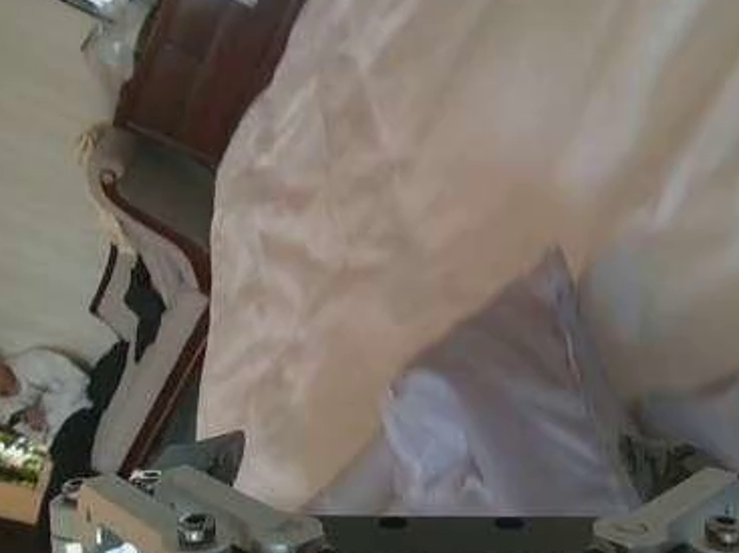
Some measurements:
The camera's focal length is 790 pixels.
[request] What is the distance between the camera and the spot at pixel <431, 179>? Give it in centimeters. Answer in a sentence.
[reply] The depth of the spot at pixel <431, 179> is 66.0 cm.
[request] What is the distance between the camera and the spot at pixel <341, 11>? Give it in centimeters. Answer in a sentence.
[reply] The depth of the spot at pixel <341, 11> is 128.8 cm.
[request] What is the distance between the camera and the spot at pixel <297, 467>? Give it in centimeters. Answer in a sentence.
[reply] The depth of the spot at pixel <297, 467> is 67.5 cm.
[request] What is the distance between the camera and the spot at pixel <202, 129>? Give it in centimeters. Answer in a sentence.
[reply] The depth of the spot at pixel <202, 129> is 317.7 cm.
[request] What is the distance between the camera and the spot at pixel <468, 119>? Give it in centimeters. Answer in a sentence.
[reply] The depth of the spot at pixel <468, 119> is 63.2 cm.
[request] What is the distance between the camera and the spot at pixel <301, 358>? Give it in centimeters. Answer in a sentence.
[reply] The depth of the spot at pixel <301, 358> is 76.6 cm.
